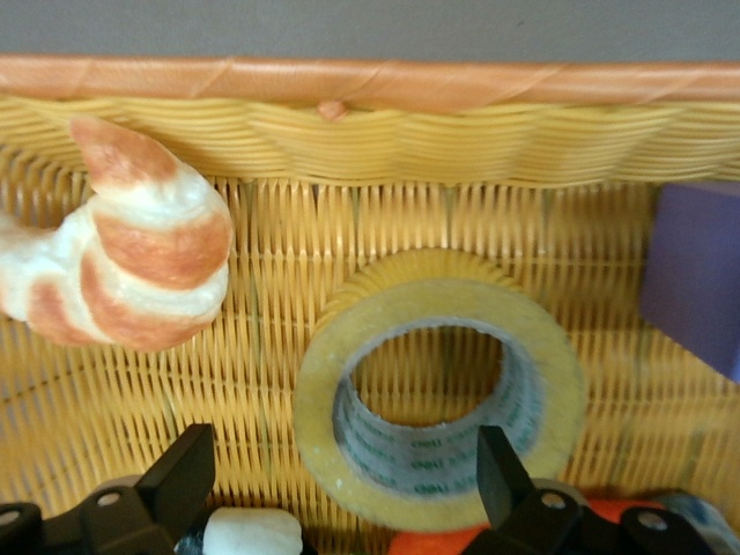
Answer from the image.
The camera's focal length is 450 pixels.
Exercise: find the lateral displacement from the fingertips to the yellow basket near [345, 164]. Use a full sentence.

Compared with the fingertips, the yellow basket near [345, 164] sits off to the side by 1 millimeter left.

gripper pushed 50 millimeters where it points... still short of the tape near [401, 476]? (yes/no)

no

In its own camera frame, must the tool tip rise or drop to point straight at the tape near [401, 476]? Use a full sentence.

To face the tape near [401, 476] head-on, the arm should shift in its camera frame down.

how much further forward from the jaw tips to the yellow basket near [345, 164]
Use a full sentence.

The along-axis distance from the fingertips to the yellow basket near [345, 164] works out to 24 millimeters.

In the wrist camera image, does the gripper need to move up or down to point straight at the purple block near [689, 297]? Use a full sentence.

As shown by the wrist cam, the gripper reaches the purple block near [689, 297] in aim by moving up.

